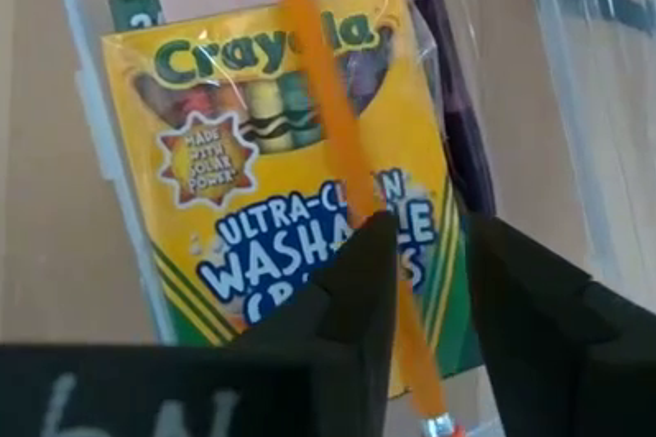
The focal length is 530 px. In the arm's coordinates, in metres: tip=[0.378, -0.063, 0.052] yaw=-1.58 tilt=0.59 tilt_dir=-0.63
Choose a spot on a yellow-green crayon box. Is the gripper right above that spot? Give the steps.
Yellow-green crayon box: at (244, 207)
Going straight down, the gripper lands at: (389, 242)
Error right in the picture ≈ -0.033 m
Error up in the picture ≈ 0.008 m
Picture right, in the arm's axes = (cos(yaw), sin(yaw)) = (cos(-1.58), sin(-1.58)) = (-0.009, -1.000)
Picture up, in the arm's axes = (-sin(yaw), cos(yaw)) = (1.000, -0.009)
Move = error right · picture right + error up · picture up = -0.033 · (-0.009, -1.000) + 0.008 · (1.000, -0.009) = (0.008, 0.033) m
Target = tip + move = (0.378, -0.063) + (0.008, 0.033) = (0.386, -0.030) m
Length of the move = √(0.008² + 0.033²) = 0.034 m
Lined up (within 0.02 m)? 0.034 ≥ 0.02, so no
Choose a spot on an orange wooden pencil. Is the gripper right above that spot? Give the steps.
Orange wooden pencil: at (349, 163)
Going straight down, the gripper lands at: (389, 242)
Error right in the picture ≈ -0.009 m
Error up in the picture ≈ 0.019 m
Picture right, in the arm's axes = (cos(yaw), sin(yaw)) = (cos(-1.58), sin(-1.58)) = (-0.009, -1.000)
Picture up, in the arm's axes = (-sin(yaw), cos(yaw)) = (1.000, -0.009)
Move = error right · picture right + error up · picture up = -0.009 · (-0.009, -1.000) + 0.019 · (1.000, -0.009) = (0.019, 0.009) m
Target = tip + move = (0.378, -0.063) + (0.019, 0.009) = (0.397, -0.054) m
Length of the move = √(0.019² + 0.009²) = 0.021 m
Lined up (within 0.02 m)? 0.021 ≥ 0.02, so no
